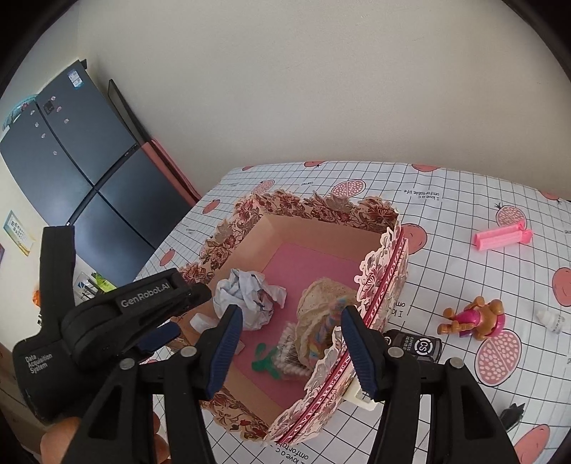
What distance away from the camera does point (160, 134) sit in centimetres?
110.2

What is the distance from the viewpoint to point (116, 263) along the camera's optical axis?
116.9cm

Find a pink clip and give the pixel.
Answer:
(503, 237)

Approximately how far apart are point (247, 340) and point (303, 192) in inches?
13.01

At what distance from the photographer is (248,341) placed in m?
0.299

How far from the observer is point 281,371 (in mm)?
221

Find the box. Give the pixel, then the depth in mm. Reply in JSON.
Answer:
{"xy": [321, 214], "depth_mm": 269}

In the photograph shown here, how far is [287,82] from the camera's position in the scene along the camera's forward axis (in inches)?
17.51

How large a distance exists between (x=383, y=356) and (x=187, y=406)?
0.072m

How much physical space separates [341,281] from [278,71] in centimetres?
53.2

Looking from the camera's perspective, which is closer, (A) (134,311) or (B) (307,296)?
(A) (134,311)

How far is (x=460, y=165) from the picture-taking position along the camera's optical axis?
1.142ft

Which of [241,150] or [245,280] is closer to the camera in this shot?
[245,280]

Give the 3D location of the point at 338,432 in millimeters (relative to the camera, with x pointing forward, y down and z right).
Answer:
(173, 195, 52)

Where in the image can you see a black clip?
[512, 416]

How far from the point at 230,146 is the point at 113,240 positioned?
3.385ft

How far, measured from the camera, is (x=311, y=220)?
292 millimetres

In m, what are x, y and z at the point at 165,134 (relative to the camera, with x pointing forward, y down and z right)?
(1.070, -0.735, -0.783)

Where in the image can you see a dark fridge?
(71, 161)

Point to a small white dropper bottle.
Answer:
(551, 319)

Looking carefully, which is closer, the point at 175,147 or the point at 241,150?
the point at 241,150

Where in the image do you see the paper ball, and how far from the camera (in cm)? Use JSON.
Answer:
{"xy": [246, 296], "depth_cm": 25.8}

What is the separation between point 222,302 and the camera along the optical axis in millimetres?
257
